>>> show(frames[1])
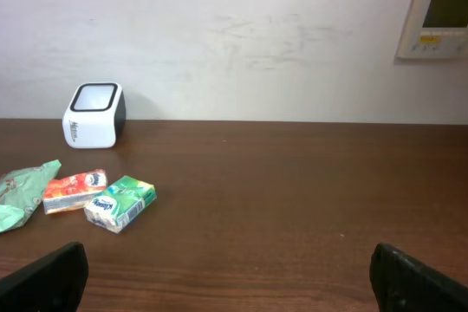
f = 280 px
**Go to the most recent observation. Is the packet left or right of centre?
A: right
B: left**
B: left

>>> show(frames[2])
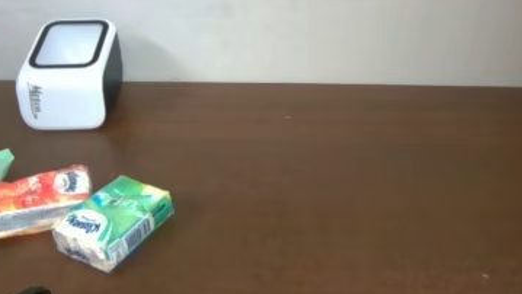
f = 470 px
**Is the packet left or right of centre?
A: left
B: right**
A: left

